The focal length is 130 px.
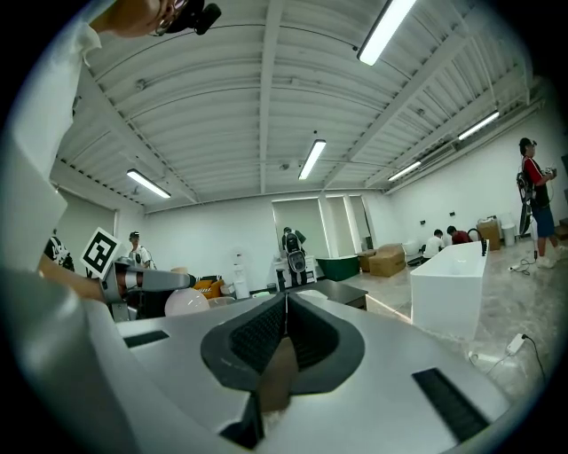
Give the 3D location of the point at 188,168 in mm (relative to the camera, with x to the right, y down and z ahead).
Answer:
(-2008, -1208, 2249)

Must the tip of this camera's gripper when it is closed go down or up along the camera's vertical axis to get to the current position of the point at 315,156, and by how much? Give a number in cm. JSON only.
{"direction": "up", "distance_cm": 133.0}

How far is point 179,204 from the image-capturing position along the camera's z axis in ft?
10.65

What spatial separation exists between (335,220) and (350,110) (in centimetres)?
327.7

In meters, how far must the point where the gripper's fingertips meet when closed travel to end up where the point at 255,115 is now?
2.22

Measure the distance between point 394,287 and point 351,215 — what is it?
2.94m

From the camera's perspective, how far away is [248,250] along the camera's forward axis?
357.6cm

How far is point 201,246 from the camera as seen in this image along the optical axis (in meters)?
3.34

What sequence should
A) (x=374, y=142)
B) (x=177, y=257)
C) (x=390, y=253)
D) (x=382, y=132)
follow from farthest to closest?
1. (x=177, y=257)
2. (x=390, y=253)
3. (x=374, y=142)
4. (x=382, y=132)

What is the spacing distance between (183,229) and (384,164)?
6194mm

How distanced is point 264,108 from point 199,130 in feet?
3.48

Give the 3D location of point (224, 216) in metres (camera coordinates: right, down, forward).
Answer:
(-1.789, -0.313, 3.612)

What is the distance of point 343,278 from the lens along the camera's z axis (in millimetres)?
3278

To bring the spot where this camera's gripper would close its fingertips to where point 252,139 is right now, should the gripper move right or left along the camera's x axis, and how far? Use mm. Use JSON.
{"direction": "left", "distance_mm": 569}

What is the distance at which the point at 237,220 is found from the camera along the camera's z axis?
3.67m

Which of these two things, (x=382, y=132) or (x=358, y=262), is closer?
(x=382, y=132)

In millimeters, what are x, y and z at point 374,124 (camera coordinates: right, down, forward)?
(1562, -1846, 1775)

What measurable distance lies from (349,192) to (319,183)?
1.36 meters

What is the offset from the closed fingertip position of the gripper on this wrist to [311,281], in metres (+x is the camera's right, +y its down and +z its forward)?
(0.653, 1.322, 3.128)

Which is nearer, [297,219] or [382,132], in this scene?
[382,132]

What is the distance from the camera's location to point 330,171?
11.407 feet

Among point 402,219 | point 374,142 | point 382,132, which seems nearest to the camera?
point 382,132

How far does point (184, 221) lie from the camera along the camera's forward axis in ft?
10.99

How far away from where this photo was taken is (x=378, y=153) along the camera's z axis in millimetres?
2712

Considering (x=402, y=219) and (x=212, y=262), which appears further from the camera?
(x=402, y=219)

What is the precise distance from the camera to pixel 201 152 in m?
1.96

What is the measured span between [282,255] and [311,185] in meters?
2.30
